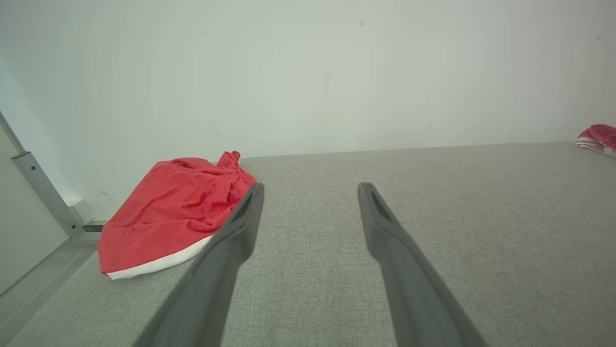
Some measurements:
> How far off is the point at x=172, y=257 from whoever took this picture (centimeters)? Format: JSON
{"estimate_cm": 25.4}
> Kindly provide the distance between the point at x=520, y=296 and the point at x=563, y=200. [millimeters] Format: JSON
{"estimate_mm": 183}
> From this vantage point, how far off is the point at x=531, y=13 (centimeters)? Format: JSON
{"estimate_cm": 48.6}
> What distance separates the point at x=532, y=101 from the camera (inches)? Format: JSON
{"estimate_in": 22.5}
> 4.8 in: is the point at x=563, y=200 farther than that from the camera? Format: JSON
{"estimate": true}
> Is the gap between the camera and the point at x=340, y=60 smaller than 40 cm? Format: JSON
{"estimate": false}
